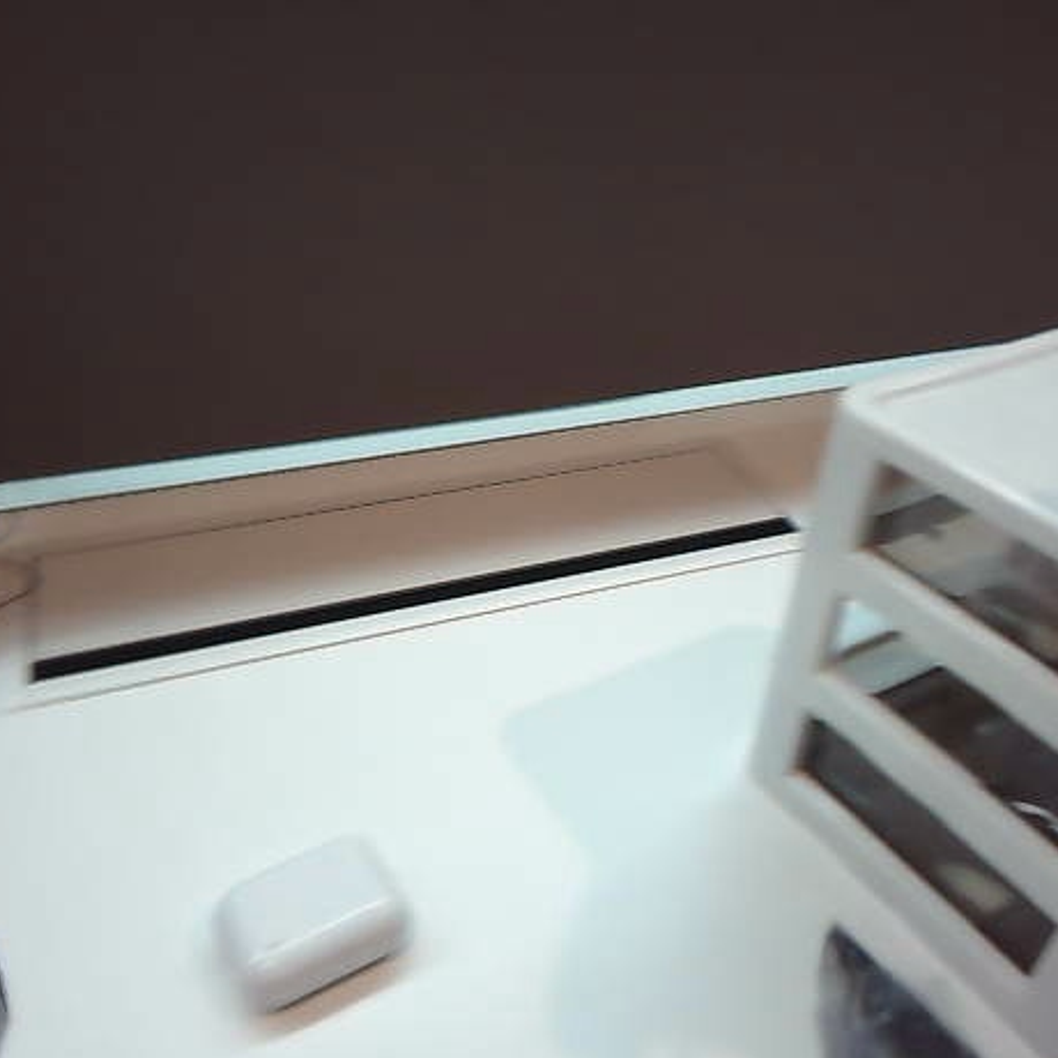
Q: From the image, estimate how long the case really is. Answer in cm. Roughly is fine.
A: 6 centimetres
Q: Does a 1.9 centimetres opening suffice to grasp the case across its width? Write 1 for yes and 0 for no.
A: 0
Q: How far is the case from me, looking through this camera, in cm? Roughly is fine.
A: 32 centimetres
